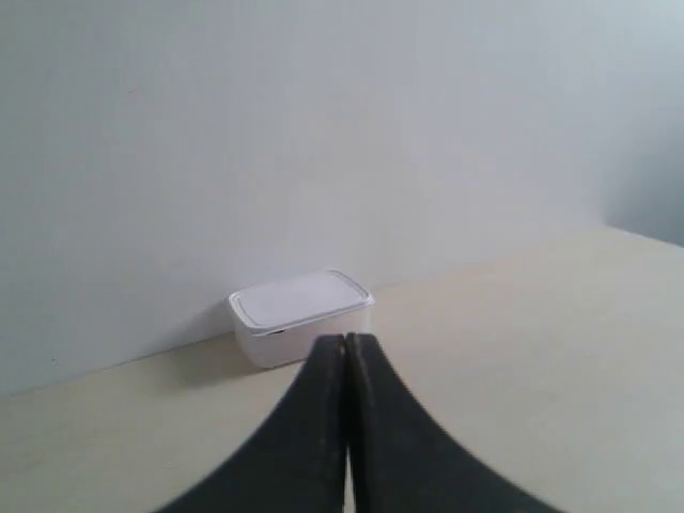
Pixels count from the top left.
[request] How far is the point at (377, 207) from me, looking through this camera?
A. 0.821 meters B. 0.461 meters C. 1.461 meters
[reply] A.
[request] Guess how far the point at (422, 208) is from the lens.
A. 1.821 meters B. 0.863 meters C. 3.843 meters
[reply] B.
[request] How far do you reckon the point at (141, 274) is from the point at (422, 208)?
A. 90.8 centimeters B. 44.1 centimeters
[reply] B.
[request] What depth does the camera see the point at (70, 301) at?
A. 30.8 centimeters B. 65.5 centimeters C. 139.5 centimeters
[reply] B.
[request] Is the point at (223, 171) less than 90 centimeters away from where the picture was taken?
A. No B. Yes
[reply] B.
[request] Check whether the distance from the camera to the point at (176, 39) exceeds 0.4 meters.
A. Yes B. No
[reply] A.
